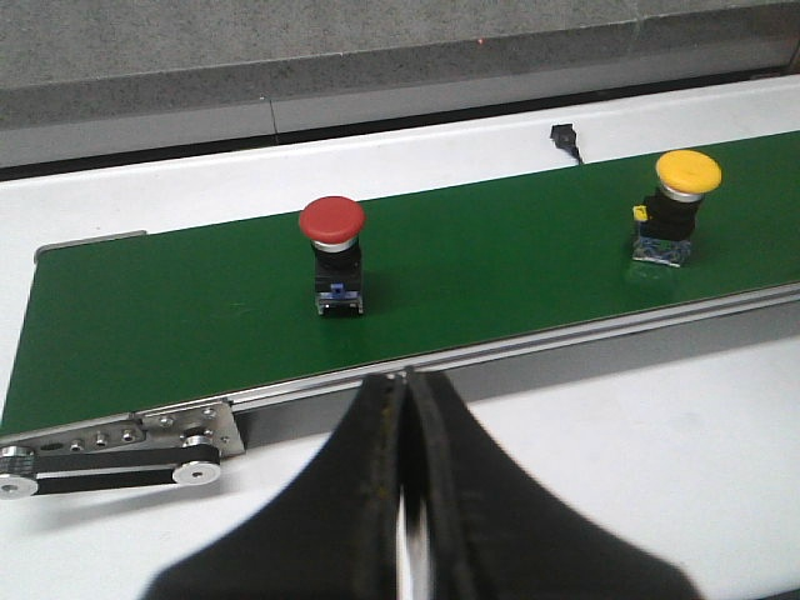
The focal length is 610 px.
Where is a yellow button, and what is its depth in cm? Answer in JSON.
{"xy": [688, 171], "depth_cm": 37.8}
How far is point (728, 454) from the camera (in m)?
0.405
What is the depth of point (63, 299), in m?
0.413
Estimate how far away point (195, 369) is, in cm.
37.4
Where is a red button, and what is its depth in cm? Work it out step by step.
Pixel: (333, 219)
Endpoints: (299, 221), (364, 221)
Apparent size = 364 − 299 = 65 px
Physical size ≈ 3.6 cm
Depth = focal length × physical size ÷ apparent size = 610 × 3.6 ÷ 65 = 33.8 cm
